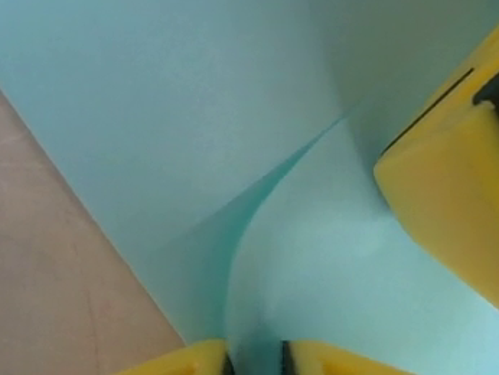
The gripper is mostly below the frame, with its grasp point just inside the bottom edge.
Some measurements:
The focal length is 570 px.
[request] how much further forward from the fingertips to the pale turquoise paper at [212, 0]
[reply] Around 0.019 m to go.
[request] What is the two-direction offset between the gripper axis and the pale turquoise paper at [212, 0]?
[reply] You'd move 0.007 m to the left and 0.056 m up.
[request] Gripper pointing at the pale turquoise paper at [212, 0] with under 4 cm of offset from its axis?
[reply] No.
